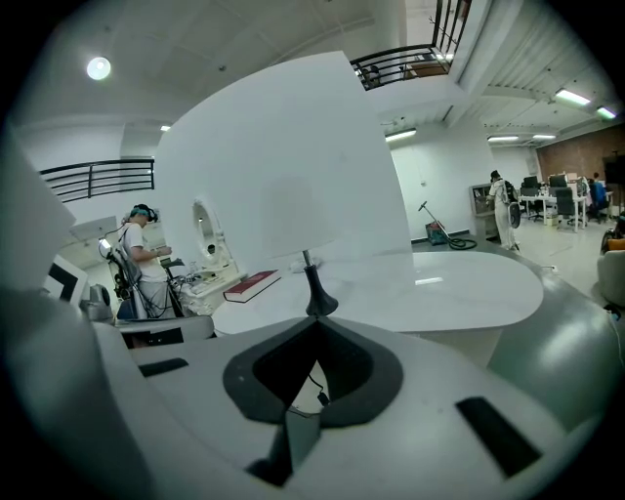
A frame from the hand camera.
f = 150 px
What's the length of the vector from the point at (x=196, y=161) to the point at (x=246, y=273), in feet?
4.3

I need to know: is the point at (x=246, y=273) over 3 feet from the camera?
Yes.

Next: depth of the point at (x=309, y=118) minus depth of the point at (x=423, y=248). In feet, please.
-6.2

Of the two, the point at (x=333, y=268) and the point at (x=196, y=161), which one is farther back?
point at (x=196, y=161)

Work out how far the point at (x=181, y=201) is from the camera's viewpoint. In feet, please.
4.8

